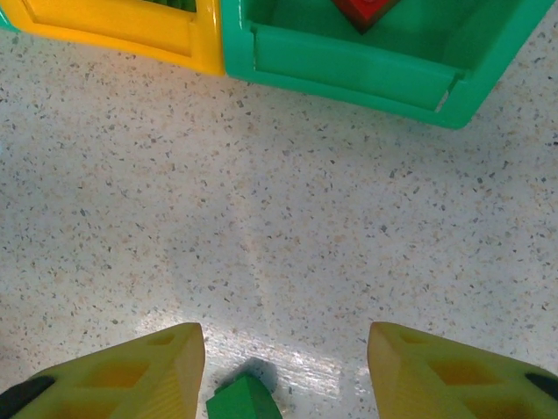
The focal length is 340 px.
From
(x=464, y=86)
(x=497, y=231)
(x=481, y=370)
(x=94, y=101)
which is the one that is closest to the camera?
(x=481, y=370)

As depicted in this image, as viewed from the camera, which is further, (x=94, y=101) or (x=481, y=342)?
(x=94, y=101)

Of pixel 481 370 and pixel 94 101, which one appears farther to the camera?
pixel 94 101

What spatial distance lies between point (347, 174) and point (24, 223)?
0.704 ft

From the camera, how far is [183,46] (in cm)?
17.0

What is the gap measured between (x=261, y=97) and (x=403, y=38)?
0.278 ft

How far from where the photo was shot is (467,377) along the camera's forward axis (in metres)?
0.070

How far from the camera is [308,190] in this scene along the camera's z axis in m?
0.203

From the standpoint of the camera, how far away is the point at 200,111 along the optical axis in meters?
0.208

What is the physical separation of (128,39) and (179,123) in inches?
2.05

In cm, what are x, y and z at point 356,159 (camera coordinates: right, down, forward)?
(4.5, -2.9, 19.9)

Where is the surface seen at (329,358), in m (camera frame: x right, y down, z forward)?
(0.031, 0.091, 0.208)

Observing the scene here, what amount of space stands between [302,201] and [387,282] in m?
0.069

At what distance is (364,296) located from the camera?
7.99 inches

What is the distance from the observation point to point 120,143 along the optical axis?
0.709 ft

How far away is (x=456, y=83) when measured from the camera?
147mm

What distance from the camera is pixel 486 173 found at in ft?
0.624
